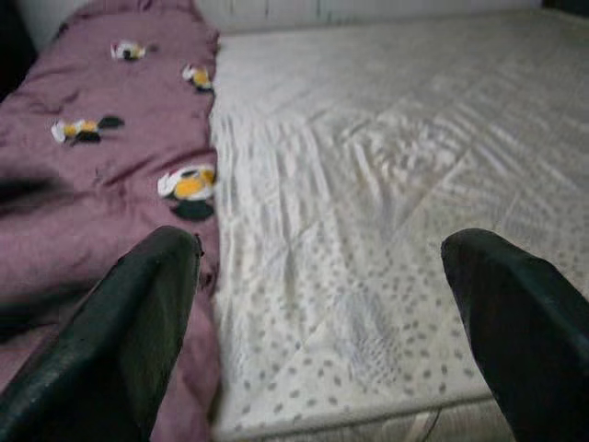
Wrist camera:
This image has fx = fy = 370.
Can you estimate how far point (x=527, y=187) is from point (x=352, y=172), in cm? 25.3 centimeters
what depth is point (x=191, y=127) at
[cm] 69.9 centimeters
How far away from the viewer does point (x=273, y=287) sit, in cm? 42.1 centimeters
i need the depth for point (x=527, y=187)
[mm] 541 millimeters
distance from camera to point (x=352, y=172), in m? 0.596 meters
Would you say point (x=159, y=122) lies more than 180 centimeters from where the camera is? No
